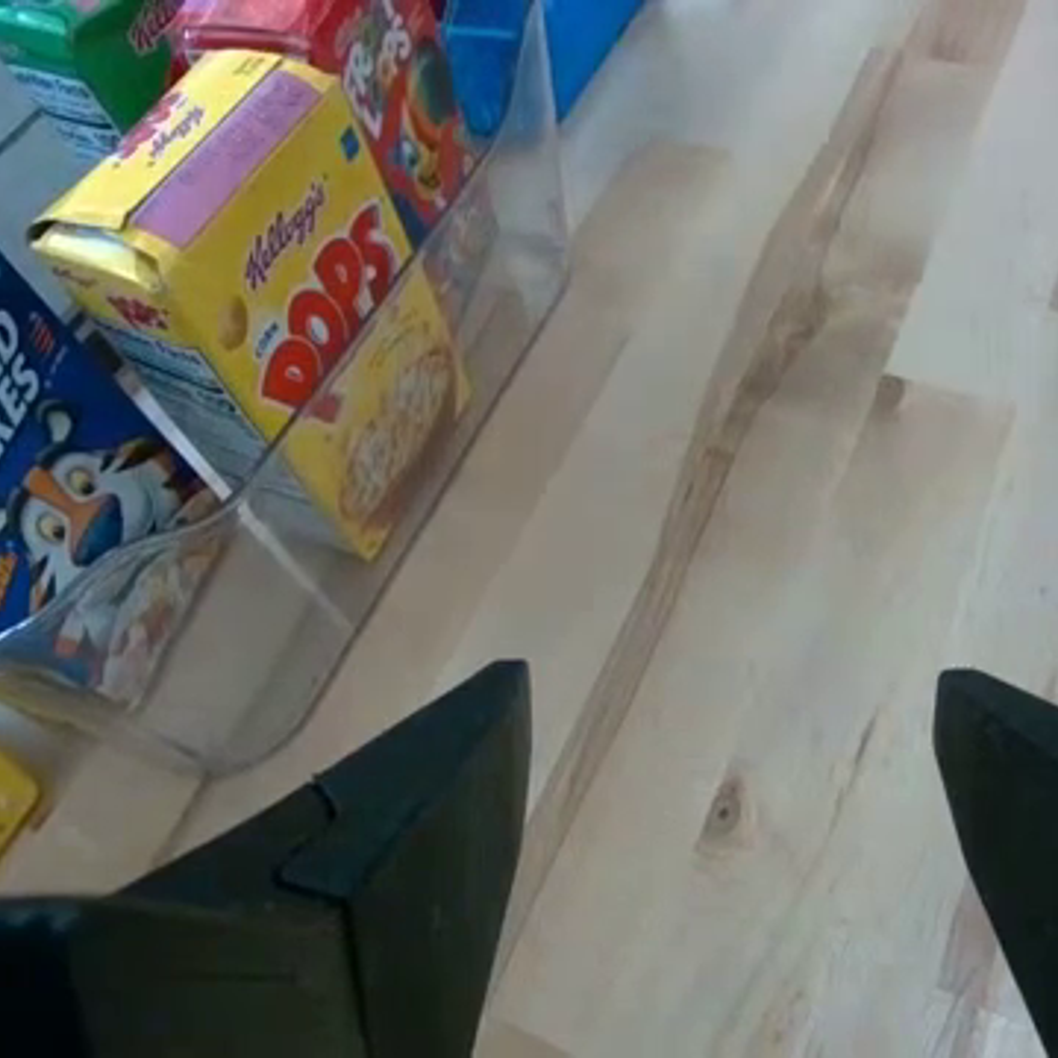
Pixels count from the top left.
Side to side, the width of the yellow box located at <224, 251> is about 7.8 cm.
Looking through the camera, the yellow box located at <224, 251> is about 21.1 cm away.
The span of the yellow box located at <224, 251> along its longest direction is 12.0 cm.
